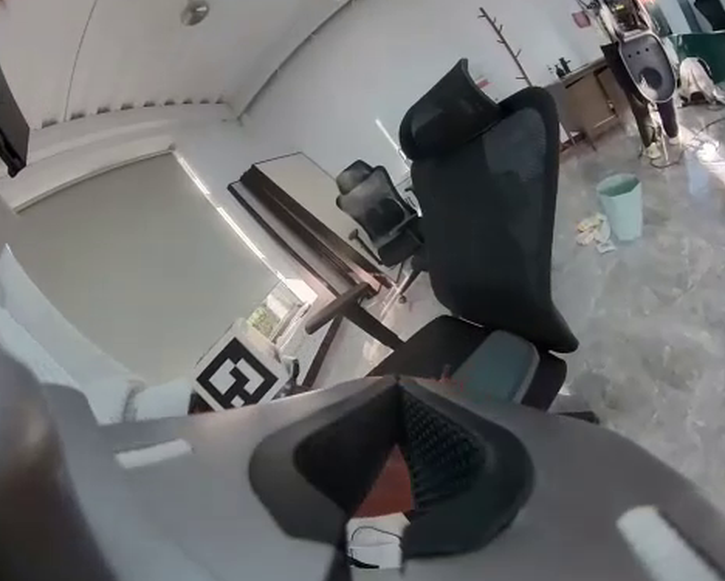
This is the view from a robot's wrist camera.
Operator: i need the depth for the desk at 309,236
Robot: 2.36 metres
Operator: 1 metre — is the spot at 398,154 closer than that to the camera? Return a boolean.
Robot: false
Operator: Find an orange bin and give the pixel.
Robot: There isn't an orange bin in this view.
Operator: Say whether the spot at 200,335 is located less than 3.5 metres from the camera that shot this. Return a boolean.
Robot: true
